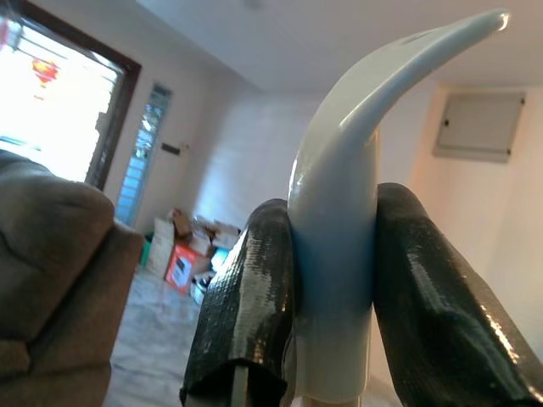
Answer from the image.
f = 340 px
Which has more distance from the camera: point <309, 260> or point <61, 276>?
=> point <61, 276>
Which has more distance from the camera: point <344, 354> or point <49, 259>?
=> point <49, 259>
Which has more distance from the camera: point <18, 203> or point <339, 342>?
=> point <18, 203>
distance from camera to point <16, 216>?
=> 87.6 cm
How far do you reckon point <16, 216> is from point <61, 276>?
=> 21.6 cm
